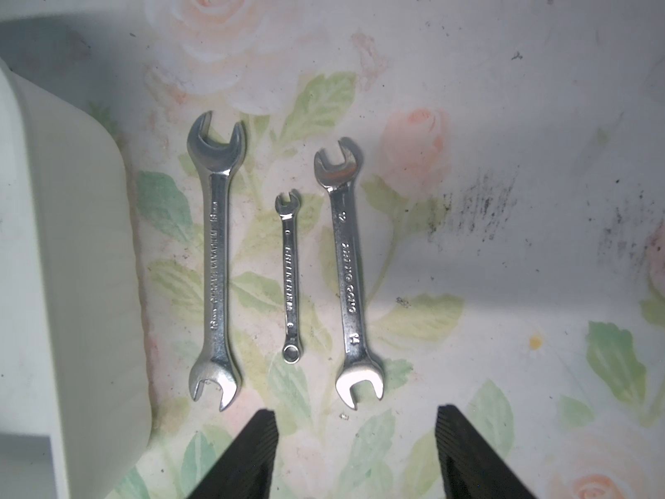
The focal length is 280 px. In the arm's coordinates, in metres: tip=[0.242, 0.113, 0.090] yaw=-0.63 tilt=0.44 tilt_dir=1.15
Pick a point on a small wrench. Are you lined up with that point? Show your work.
Small wrench: at (288, 210)
Spot straight below the gripper: (361, 339)
Error right in the picture ≈ -0.046 m
Error up in the picture ≈ 0.074 m
Picture right, in the arm's axes = (cos(yaw), sin(yaw)) = (cos(-0.63), sin(-0.63)) = (0.808, -0.589)
Picture up, in the arm's axes = (-sin(yaw), cos(yaw)) = (0.589, 0.808)
Move = error right * picture right + error up * picture up = -0.046 * (0.808, -0.589) + 0.074 * (0.589, 0.808) = (0.006, 0.087) m
New position = tip + move = (0.242, 0.113) + (0.006, 0.087) = (0.248, 0.200) m
Length of the move = sqrt(0.006^2 + 0.087^2) = 0.087 m
Lined up (within 0.02 m)? 0.087 >= 0.02, so no
